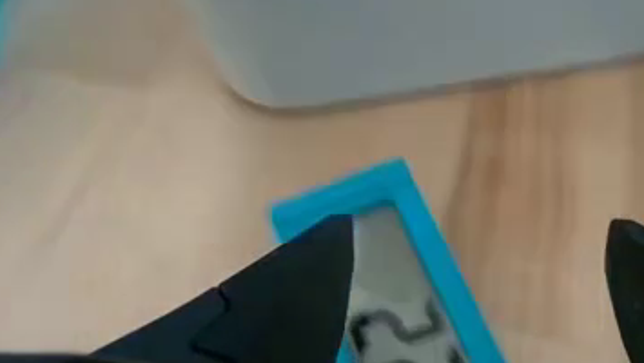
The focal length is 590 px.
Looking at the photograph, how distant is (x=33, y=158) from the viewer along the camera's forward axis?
0.17 m

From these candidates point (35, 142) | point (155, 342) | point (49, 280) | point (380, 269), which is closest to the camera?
point (155, 342)

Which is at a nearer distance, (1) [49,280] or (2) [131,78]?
(1) [49,280]

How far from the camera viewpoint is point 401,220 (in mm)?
138

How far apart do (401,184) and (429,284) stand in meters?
0.03

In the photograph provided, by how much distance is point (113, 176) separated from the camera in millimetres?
169

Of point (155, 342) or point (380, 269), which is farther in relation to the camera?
point (380, 269)

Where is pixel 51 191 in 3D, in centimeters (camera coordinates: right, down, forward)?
(-7.0, 0.2, 16.8)

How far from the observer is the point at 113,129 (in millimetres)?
177

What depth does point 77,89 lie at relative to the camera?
186 millimetres

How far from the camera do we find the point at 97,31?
0.650ft

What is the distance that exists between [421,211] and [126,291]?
0.07 m

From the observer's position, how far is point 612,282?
0.318ft

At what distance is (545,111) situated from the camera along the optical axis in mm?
166

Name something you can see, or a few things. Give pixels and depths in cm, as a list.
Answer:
- small teal-framed digital display [401, 340]: 12.5 cm

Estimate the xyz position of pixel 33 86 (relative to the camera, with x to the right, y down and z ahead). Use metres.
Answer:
(-0.084, -0.029, 0.188)

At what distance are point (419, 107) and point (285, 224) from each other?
0.189ft

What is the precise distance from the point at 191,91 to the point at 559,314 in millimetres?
121
